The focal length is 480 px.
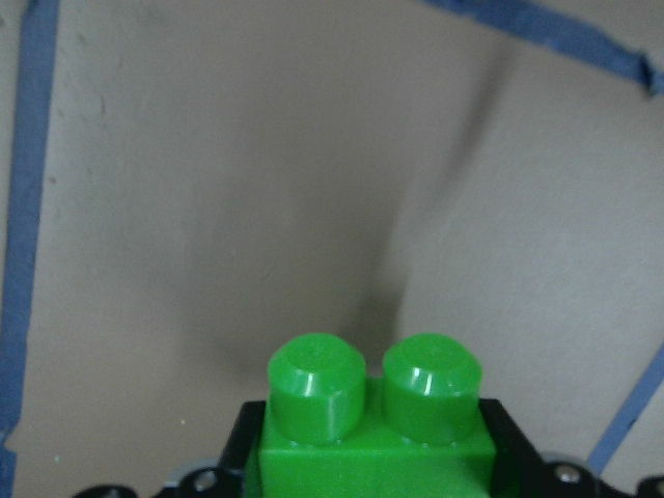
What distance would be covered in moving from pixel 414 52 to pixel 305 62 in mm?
33

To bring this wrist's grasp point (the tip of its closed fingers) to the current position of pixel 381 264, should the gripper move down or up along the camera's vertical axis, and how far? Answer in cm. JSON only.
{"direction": "up", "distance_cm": 5.2}

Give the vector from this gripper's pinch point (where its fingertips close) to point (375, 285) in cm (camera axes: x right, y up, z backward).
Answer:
(0.3, 4.4, -1.2)

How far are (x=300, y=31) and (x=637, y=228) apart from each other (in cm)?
13.1

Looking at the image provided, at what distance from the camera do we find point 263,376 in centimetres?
18.5

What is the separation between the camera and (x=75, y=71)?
144 millimetres

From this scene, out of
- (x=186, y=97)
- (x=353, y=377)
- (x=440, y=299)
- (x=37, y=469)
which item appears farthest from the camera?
(x=37, y=469)

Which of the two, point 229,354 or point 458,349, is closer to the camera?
point 458,349

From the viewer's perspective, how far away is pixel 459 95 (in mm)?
149

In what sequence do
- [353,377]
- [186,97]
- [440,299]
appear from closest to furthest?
1. [353,377]
2. [186,97]
3. [440,299]

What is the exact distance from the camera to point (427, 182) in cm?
15.9

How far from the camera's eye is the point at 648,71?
0.483 ft

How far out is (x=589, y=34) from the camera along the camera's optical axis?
0.143 metres

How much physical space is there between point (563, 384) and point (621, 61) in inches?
4.68

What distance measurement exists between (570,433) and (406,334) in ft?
0.281

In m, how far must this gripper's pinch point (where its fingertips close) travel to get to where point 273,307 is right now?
0.052

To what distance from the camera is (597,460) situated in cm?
20.5

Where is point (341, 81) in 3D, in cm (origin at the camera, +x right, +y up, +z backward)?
(0.2, 5.1, -14.7)

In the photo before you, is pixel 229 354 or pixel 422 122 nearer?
pixel 422 122

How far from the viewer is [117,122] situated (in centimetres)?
15.0

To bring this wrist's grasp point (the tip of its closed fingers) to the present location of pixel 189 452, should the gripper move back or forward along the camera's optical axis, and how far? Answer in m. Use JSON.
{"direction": "forward", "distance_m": 0.038}

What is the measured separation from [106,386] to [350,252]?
0.355ft

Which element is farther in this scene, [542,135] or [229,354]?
[229,354]

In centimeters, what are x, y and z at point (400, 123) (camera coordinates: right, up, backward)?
(2.1, 3.9, -15.2)

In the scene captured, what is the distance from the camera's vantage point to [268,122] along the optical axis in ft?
0.495

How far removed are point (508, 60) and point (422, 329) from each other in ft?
0.312

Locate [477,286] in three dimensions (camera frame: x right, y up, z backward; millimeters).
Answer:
(52, -14, -173)
